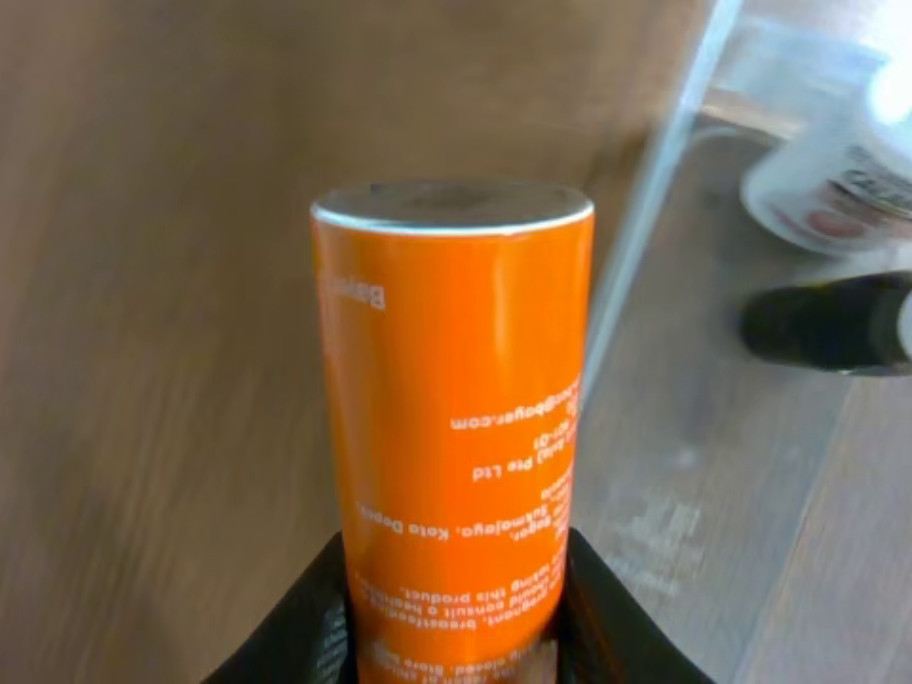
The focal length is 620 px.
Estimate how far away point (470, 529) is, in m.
0.065
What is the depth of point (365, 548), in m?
0.071
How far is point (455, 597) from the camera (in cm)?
6.7
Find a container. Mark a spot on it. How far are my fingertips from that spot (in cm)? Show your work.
Where the fingertips would meet: at (459, 561), depth ~ 9.5 cm
Container: at (451, 257), depth ~ 5.4 cm
Ahead = object depth - fingertip depth = 5.4 - 9.5 = -4.1 cm
Right of the fingertips ~ 0.0 cm
Down from the fingertips ~ -4.1 cm
Straight-line distance = sqrt(ahead**2 + right**2 + down**2) = sqrt((-4.1)**2 + 0.0**2 + (-4.1)**2) = 5.8 cm
